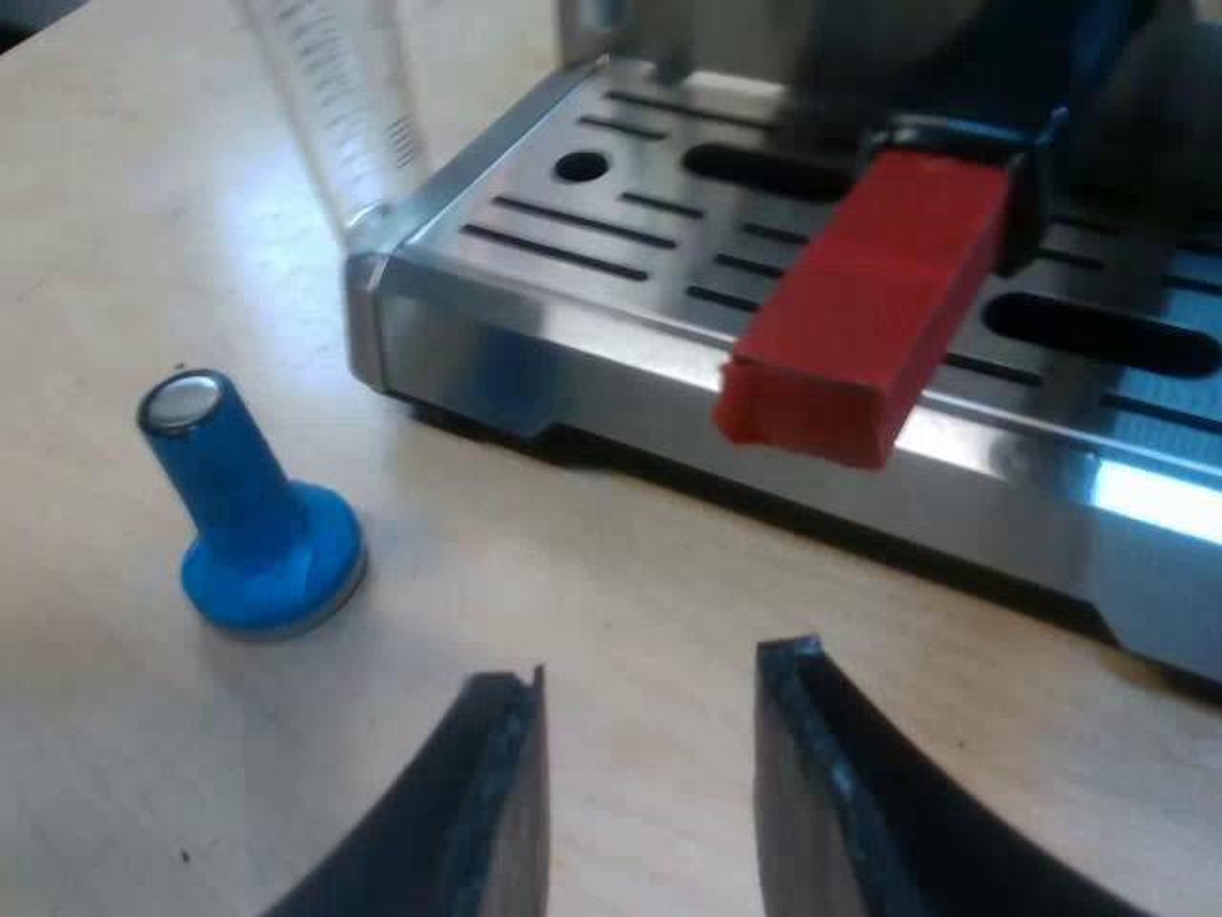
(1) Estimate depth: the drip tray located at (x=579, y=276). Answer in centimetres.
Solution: approximately 32.9 cm
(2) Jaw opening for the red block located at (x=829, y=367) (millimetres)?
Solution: approximately 22 mm
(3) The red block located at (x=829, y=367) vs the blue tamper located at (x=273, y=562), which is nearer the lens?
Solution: the red block
